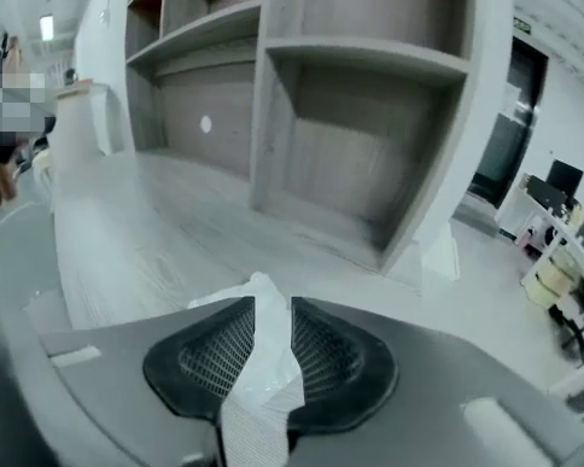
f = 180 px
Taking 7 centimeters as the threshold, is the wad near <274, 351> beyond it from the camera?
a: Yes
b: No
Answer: a: Yes
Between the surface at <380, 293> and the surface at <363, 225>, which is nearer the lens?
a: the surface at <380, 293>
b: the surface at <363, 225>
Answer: a: the surface at <380, 293>
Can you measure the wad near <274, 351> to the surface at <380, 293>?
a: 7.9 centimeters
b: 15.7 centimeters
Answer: b: 15.7 centimeters
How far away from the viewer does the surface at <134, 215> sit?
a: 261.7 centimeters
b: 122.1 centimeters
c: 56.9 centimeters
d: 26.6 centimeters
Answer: d: 26.6 centimeters
